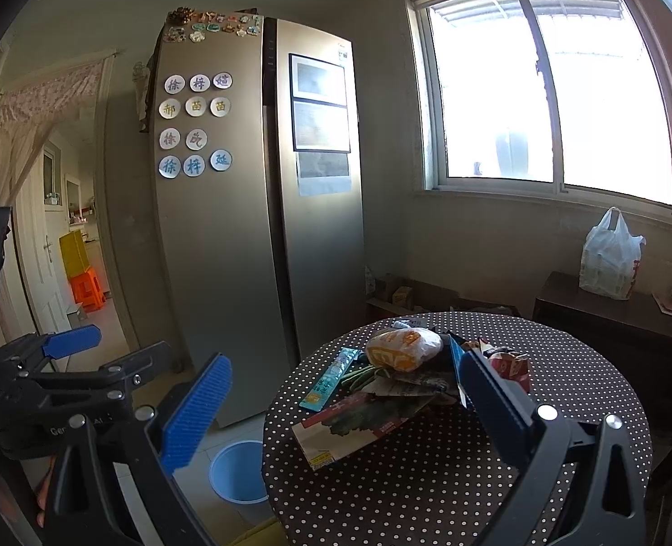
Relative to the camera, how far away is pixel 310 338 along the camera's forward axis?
4.097 feet

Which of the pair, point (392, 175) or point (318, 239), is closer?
point (318, 239)

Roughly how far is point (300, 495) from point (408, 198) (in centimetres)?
153.6

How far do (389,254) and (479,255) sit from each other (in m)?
0.60

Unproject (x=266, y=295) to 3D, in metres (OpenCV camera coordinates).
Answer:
(-0.274, 0.087, 1.068)

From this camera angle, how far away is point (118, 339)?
1800 millimetres

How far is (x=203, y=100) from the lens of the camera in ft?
2.44

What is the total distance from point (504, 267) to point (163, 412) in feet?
4.58

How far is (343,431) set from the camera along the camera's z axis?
0.25 meters

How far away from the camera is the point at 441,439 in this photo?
259mm

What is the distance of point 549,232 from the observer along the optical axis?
949 millimetres

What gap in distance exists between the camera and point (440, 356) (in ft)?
0.85

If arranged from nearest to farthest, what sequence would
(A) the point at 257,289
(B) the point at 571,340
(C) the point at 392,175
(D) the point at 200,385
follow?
(D) the point at 200,385 < (B) the point at 571,340 < (A) the point at 257,289 < (C) the point at 392,175

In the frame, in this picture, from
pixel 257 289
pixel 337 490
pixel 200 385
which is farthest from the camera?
pixel 257 289

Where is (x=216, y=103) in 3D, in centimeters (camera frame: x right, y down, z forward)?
(-42.2, -59.1, 77.5)

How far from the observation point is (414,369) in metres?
0.27

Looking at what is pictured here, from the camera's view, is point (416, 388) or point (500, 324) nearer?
point (416, 388)

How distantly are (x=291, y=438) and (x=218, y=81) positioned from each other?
1.06 metres

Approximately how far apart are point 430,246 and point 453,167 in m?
0.49

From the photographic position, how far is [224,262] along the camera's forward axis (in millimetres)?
937

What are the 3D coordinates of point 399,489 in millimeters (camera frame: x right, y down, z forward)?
(60, 211, 205)

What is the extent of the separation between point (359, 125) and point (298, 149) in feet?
2.82

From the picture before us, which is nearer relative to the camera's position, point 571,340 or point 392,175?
point 571,340
